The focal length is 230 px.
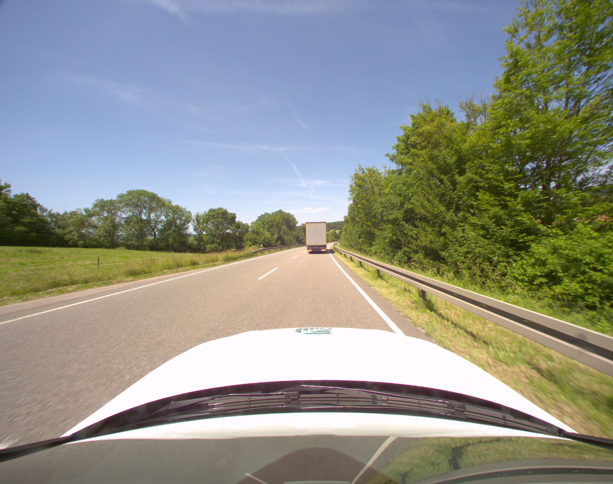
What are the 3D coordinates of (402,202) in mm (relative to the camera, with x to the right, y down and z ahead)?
(5467, -2245, 13725)

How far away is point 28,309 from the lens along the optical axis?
5494 millimetres

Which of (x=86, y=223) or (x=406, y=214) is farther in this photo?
(x=86, y=223)

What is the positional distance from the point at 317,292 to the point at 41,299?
7.77m

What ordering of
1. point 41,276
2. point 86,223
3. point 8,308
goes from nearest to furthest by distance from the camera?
point 8,308 → point 41,276 → point 86,223

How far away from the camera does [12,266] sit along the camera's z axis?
17865 millimetres

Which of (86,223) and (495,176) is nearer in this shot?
(495,176)

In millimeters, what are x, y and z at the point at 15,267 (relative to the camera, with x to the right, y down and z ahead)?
(-22754, 2044, 17680)

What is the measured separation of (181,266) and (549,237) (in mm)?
18437

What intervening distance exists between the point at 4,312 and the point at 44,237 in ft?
324

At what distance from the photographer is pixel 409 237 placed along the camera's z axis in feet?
45.5

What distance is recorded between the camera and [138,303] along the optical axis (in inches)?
232

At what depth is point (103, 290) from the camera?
7716mm

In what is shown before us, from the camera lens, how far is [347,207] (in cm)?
2955

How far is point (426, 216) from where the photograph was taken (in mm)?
11016

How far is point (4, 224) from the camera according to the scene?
207ft

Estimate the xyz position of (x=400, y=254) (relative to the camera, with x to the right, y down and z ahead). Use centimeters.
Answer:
(516, 78, 1321)

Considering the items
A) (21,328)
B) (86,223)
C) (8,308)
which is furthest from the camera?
(86,223)

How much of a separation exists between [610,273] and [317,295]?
6.25m

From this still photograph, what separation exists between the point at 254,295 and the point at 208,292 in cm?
161

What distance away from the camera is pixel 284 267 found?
14.0 m

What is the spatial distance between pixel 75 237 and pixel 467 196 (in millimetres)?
106965
